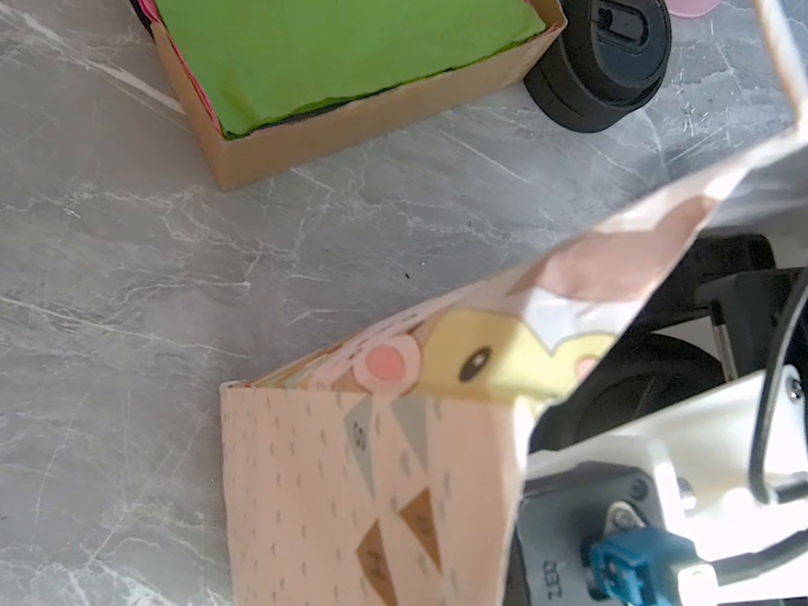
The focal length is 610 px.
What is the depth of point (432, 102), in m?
0.356
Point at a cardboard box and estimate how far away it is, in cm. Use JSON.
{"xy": [281, 146], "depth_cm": 31.0}
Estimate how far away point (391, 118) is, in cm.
34.7
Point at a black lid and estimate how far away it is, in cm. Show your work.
Position in the image: (591, 81)
Edge pixels: (562, 34), (664, 67)
Size in the image = √((664 − 562)² + (67 − 34)²) = 107 px
Real size ≈ 6.8 cm
Distance = focal length × real size / size in the image = 610 × 6.8 / 107 = 38.8 cm
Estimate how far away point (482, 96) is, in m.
0.391
